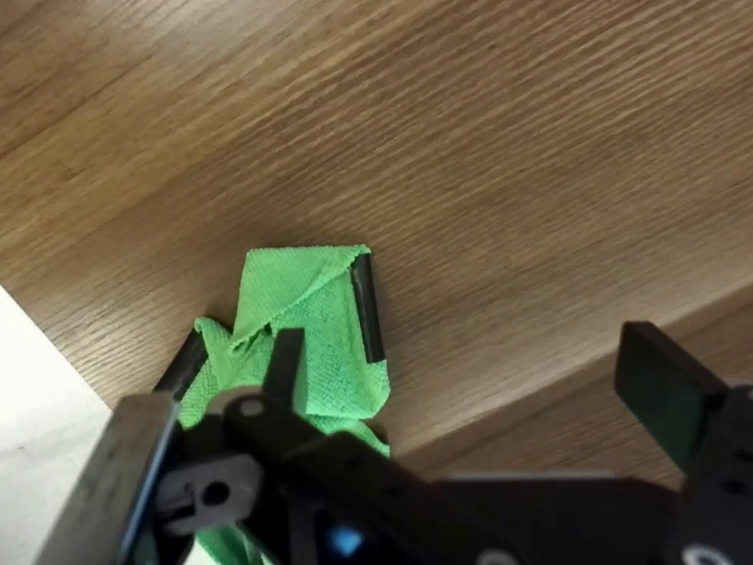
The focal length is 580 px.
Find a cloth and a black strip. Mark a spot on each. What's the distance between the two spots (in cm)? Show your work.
Cloth: at (296, 291), depth ~ 24.6 cm
Black strip: at (362, 264), depth ~ 25.4 cm
Gap in the image plane ~ 3.1 cm
Depth gap = 25.4 - 24.6 = 0.8 cm
Total distance = sqrt(gap in the image plane**2 + depth gap**2) = sqrt(3.1**2 + 0.8**2) = 3.2 cm
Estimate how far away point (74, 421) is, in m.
1.172
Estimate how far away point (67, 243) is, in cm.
26.9
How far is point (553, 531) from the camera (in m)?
0.088
